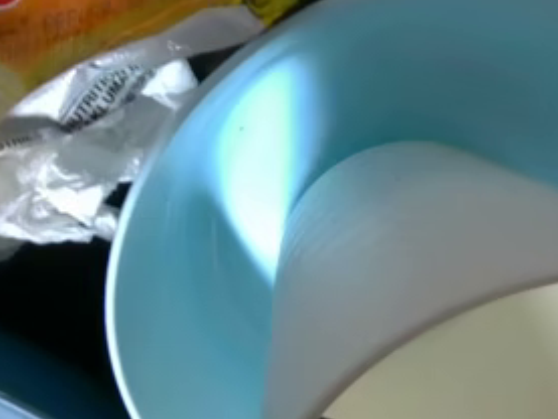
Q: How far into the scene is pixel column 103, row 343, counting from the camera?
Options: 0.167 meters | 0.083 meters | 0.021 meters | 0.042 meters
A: 0.167 meters
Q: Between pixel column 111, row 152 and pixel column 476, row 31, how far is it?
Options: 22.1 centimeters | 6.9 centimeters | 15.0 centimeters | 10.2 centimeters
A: 6.9 centimeters
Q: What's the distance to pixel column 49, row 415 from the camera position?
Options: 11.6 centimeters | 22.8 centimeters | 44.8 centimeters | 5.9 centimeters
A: 11.6 centimeters
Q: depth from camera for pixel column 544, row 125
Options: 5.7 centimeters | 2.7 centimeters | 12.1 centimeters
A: 12.1 centimeters
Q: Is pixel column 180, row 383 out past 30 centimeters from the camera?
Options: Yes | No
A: No
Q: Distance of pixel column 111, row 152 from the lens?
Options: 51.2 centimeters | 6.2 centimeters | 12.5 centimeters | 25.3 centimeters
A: 12.5 centimeters
